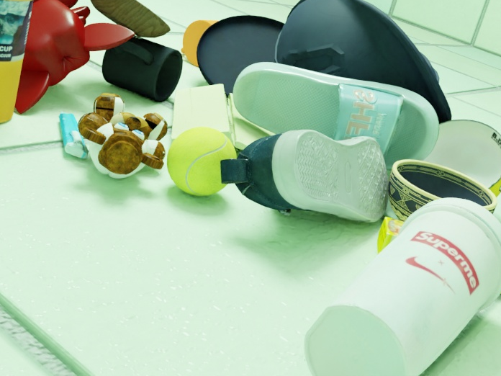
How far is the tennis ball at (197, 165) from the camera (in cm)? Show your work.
Opposite edges: (167, 155), (236, 155)
True span parallel to the image plane ≈ 6.6 cm
Apparent span = 236 − 167 = 69 px
Focal length ≈ 660 px
Distance from the camera = focal length × true span / apparent span = 660 × 6.6 / 69 = 63.1 cm
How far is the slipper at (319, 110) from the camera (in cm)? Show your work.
Opposite edges: (236, 80), (436, 142)
True span parallel to the image plane ≈ 24.1 cm
Apparent span = √((436 − 236)² + (142 − 80)²) = 209 px
Distance from the camera = focal length × true span / apparent span = 660 × 24.1 / 209 = 76.1 cm
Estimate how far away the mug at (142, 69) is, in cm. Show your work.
Opposite edges: (104, 54), (179, 81)
True span parallel to the image plane ≈ 10.2 cm
Apparent span = √((179 − 104)² + (81 − 54)²) = 80 px
Distance from the camera = focal length × true span / apparent span = 660 × 10.2 / 80 = 84.1 cm
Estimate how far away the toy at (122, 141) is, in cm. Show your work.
Opposite edges: (78, 129), (167, 129)
True span parallel to the image plane ≈ 8.4 cm
Apparent span = 167 − 78 = 89 px
Distance from the camera = focal length × true span / apparent span = 660 × 8.4 / 89 = 62.3 cm
